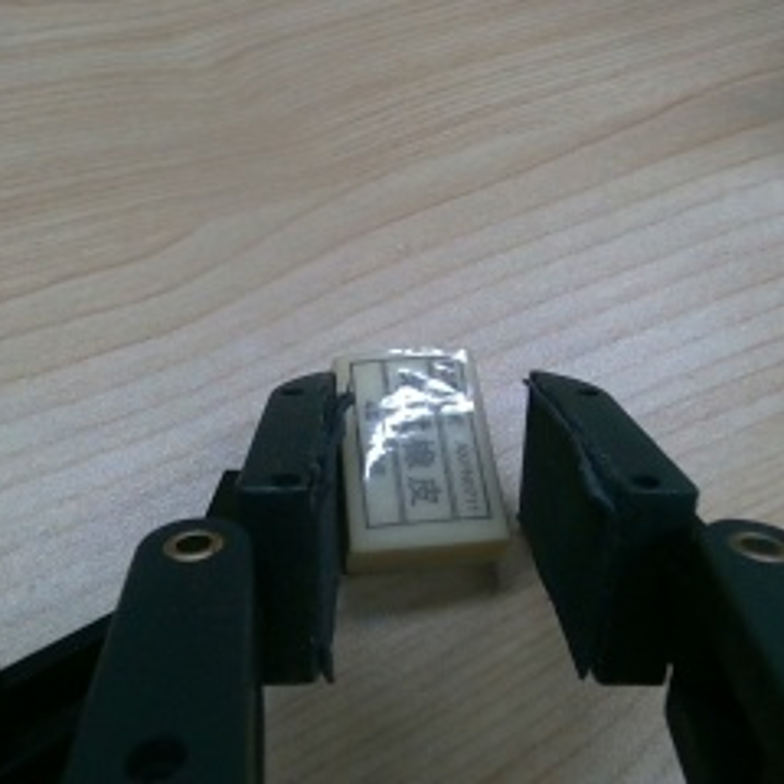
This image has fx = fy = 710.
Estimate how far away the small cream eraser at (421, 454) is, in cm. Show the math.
Physical span ~ 2.9 cm
Opposite edges: (414, 349), (429, 564)
Apparent span = sqrt((429 - 414)**2 + (564 - 349)**2) = 216 px
Distance from the camera = focal length * physical span / apparent span = 710 * 2.9 / 216 = 9.5 cm
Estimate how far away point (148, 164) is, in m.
0.149
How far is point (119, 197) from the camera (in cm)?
14.4
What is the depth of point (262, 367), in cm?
12.5
